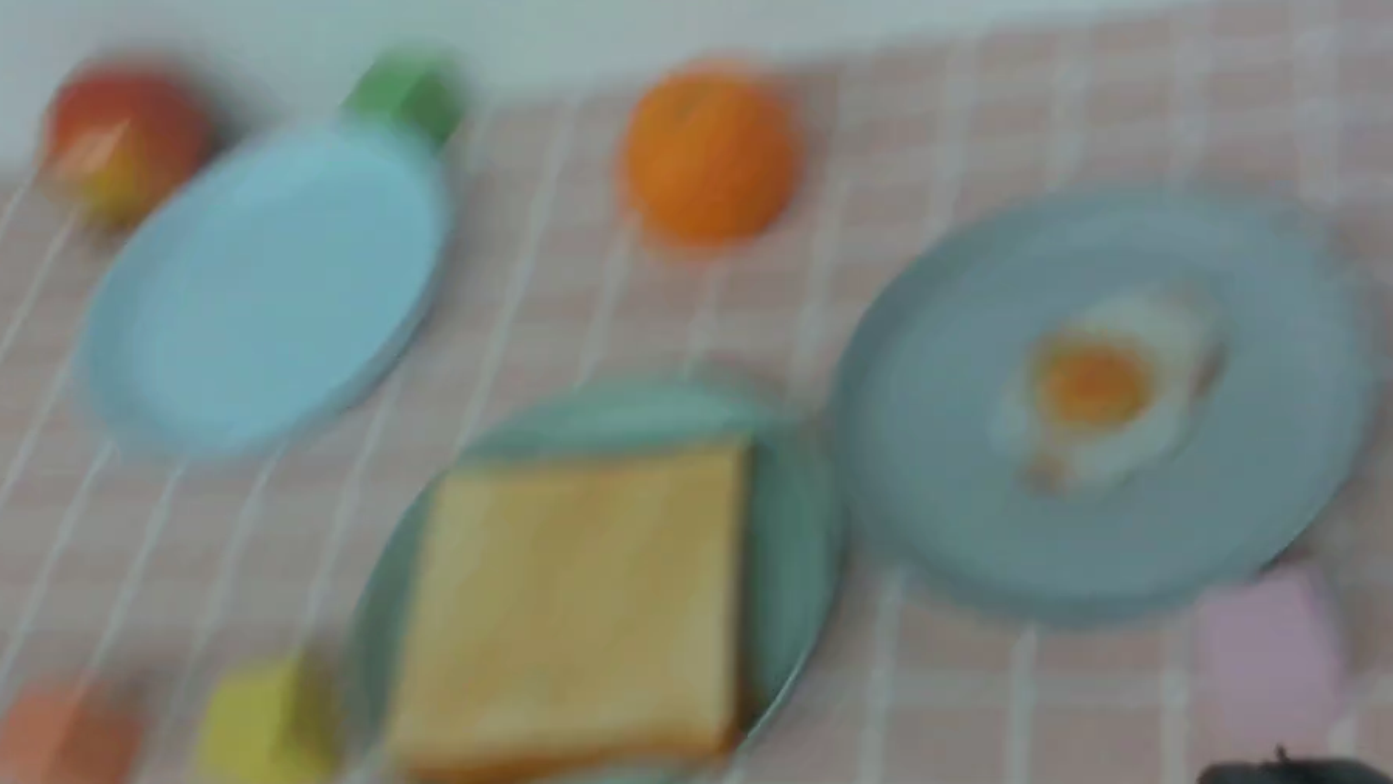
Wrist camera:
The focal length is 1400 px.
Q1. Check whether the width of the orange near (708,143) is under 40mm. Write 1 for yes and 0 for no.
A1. 0

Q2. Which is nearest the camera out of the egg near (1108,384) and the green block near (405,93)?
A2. egg

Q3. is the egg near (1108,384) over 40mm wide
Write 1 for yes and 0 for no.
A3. 1

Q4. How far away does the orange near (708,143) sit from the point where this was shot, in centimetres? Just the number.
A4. 56.3

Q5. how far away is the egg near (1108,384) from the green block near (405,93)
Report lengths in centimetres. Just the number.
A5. 37.8

